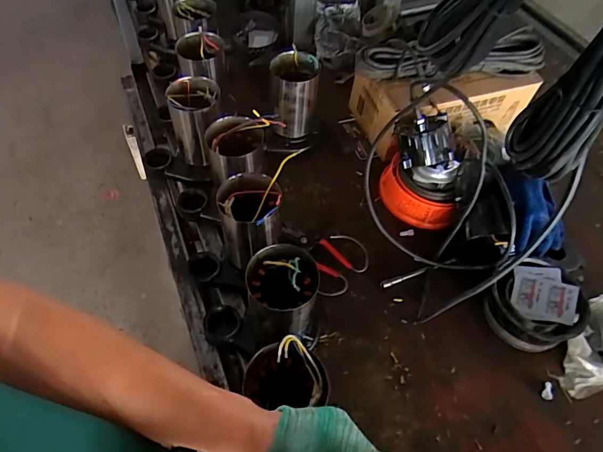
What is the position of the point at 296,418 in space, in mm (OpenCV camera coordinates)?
(-5, 170, 371)

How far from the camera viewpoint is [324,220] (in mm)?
786

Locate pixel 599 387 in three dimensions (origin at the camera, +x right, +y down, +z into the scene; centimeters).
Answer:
(41.9, 22.9, 61.8)

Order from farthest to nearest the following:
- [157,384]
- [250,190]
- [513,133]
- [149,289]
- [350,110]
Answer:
1. [149,289]
2. [350,110]
3. [250,190]
4. [513,133]
5. [157,384]

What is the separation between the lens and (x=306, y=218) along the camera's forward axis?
0.78m

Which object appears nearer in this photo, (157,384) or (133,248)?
(157,384)

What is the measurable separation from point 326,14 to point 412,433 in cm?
94.6

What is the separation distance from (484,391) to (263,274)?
0.36 meters

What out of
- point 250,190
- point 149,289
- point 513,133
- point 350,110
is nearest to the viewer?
point 513,133

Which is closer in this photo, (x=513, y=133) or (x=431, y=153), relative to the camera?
(x=513, y=133)

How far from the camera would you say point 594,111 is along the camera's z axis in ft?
1.17

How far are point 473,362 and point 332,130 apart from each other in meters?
0.52

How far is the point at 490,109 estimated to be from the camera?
0.85 meters

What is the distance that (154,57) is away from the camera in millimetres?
996

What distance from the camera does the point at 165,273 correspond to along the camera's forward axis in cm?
166.8

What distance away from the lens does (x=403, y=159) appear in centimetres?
75.7

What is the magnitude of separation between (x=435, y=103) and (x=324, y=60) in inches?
14.12

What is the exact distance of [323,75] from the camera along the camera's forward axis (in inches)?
41.39

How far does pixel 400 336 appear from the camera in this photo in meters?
0.66

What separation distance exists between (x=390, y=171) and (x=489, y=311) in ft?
0.99

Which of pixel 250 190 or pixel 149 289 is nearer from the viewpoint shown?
pixel 250 190

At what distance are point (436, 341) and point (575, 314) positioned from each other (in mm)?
196

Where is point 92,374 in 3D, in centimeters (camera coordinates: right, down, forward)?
(-17.2, 12.2, 33.6)
